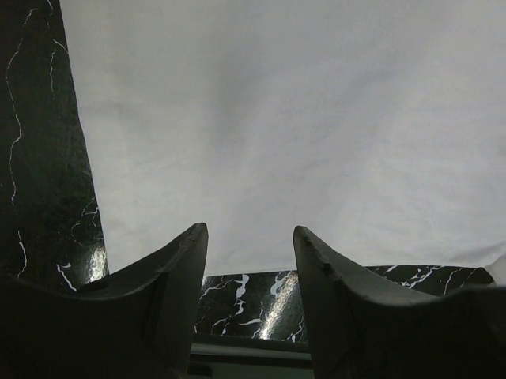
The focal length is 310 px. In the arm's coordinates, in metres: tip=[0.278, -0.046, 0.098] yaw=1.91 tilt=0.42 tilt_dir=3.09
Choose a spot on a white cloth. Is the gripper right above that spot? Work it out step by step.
White cloth: pixel (345, 118)
Where the gripper would land: (231, 164)
Gap right in the picture ≈ 0.082 m
Gap up in the picture ≈ 0.032 m
Picture right, in the arm's axes = (cos(yaw), sin(yaw)) = (cos(1.91), sin(1.91)) = (-0.333, 0.943)
Picture up, in the arm's axes = (-sin(yaw), cos(yaw)) = (-0.943, -0.333)
Move = gap right × picture right + gap up × picture up = 0.082 × (-0.333, 0.943) + 0.032 × (-0.943, -0.333) = (-0.057, 0.067) m
Goal = tip + move = (0.278, -0.046) + (-0.057, 0.067) = (0.221, 0.021) m
Length of the move = √((-0.057)² + 0.067²) = 0.088 m
Lined up (within 0.02 m)? 0.088 ≥ 0.02, so no
